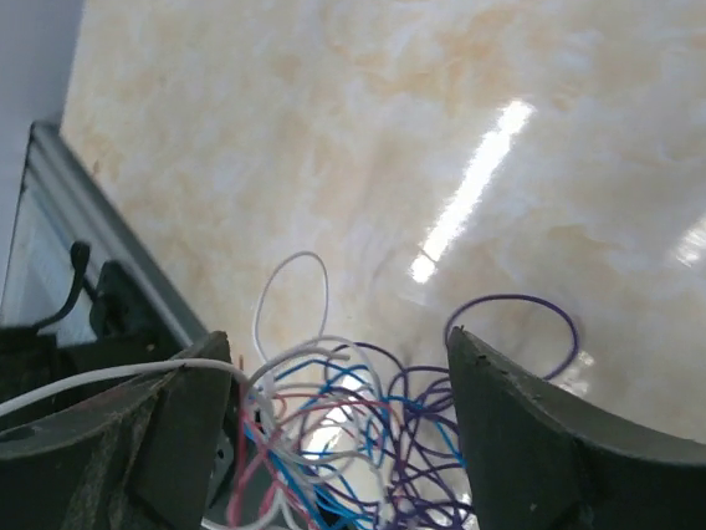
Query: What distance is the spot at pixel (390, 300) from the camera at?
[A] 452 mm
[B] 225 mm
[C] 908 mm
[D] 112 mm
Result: B
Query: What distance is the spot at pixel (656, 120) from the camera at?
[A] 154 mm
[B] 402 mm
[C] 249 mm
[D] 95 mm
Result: A
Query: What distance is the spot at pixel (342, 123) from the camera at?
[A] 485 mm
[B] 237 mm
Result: B
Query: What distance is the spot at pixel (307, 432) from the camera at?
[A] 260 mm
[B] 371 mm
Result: A
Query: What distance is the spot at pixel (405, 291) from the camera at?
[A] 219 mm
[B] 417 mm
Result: A
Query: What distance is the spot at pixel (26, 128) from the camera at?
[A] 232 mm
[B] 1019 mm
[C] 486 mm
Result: C
